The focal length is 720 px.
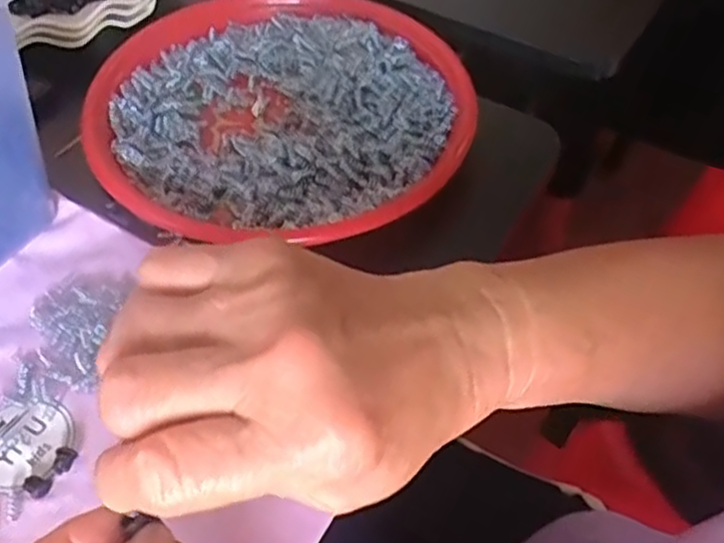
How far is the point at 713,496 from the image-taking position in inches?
22.59

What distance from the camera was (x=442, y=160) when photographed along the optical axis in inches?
16.62

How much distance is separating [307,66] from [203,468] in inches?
14.02

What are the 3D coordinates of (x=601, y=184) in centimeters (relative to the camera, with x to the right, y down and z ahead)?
(40.4, -14.7, 122.4)

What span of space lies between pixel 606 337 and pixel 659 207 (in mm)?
1069

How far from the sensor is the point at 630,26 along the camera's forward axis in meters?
1.131

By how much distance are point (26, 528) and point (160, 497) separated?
0.163 meters

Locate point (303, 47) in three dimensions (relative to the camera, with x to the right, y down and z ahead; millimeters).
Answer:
(-41, -154, 496)

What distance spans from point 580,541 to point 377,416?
311 mm

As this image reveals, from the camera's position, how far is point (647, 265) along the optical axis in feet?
1.062

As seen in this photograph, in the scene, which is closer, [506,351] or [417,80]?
[506,351]

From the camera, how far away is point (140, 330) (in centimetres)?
21.1

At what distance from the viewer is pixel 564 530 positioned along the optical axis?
474mm

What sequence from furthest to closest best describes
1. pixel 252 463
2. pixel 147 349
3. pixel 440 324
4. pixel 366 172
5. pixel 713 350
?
pixel 366 172 > pixel 713 350 > pixel 440 324 > pixel 147 349 > pixel 252 463

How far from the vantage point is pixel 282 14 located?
525mm

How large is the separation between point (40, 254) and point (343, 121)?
0.646 ft

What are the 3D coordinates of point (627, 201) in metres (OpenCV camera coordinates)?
(0.455, -0.120, 1.244)

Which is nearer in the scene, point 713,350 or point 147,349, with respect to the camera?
point 147,349

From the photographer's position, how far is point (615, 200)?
1.246 m

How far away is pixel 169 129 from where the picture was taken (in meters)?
0.463

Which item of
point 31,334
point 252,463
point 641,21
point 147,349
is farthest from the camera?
point 641,21

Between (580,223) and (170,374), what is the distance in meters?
1.197

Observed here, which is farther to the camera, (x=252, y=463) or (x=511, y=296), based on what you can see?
(x=511, y=296)
